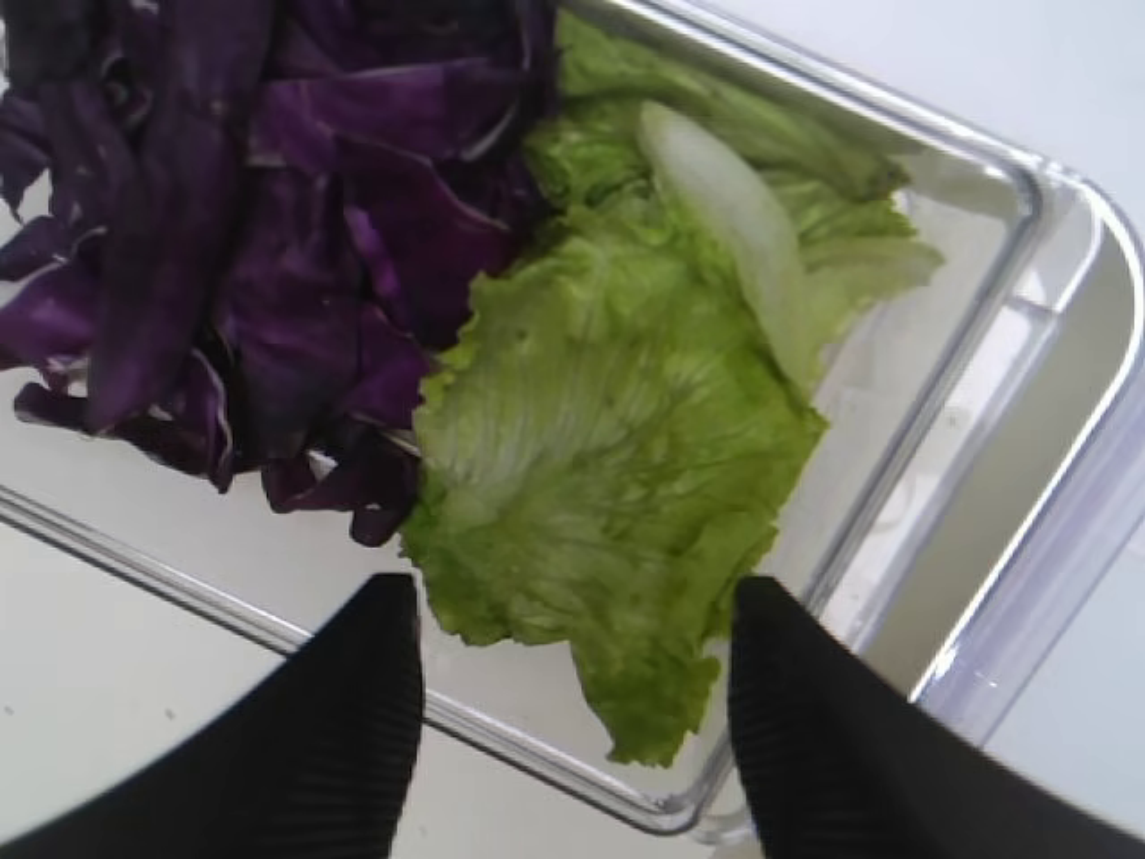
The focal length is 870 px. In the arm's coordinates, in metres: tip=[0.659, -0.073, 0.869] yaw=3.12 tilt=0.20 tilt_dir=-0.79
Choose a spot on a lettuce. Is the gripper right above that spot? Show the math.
Lettuce: at (609, 432)
Where the gripper would land: (617, 495)
Gap right in the picture: about -0.002 m
Gap up in the picture: about 0.012 m
Picture right, in the arm's axes = (cos(yaw), sin(yaw)) = (cos(3.12), sin(3.12)) = (-1.000, 0.022)
Picture up, in the arm's axes = (-sin(yaw), cos(yaw)) = (-0.022, -1.000)
Move = gap right * picture right + gap up * picture up = -0.002 * (-1.000, 0.022) + 0.012 * (-0.022, -1.000) = (0.002, -0.012) m
New position = tip + move = (0.659, -0.073) + (0.002, -0.012) = (0.661, -0.085) m
Distance to move = sqrt(0.002^2 + (-0.012)^2) = 0.012 m
Lined up (within 0.02 m)? 0.012 < 0.02, so yes
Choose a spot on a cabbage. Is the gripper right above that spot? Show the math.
Cabbage: at (235, 235)
Where the gripper would land: (617, 495)
Gap right in the picture: about -0.079 m
Gap up in the picture: about 0.050 m
Picture right, in the arm's axes = (cos(yaw), sin(yaw)) = (cos(3.12), sin(3.12)) = (-1.000, 0.022)
Picture up, in the arm's axes = (-sin(yaw), cos(yaw)) = (-0.022, -1.000)
Move = gap right * picture right + gap up * picture up = -0.079 * (-1.000, 0.022) + 0.050 * (-0.022, -1.000) = (0.078, -0.052) m
New position = tip + move = (0.659, -0.073) + (0.078, -0.052) = (0.737, -0.125) m
Distance to move = sqrt(0.078^2 + (-0.052)^2) = 0.094 m
Lined up (within 0.02 m)? 0.094 >= 0.02, so no
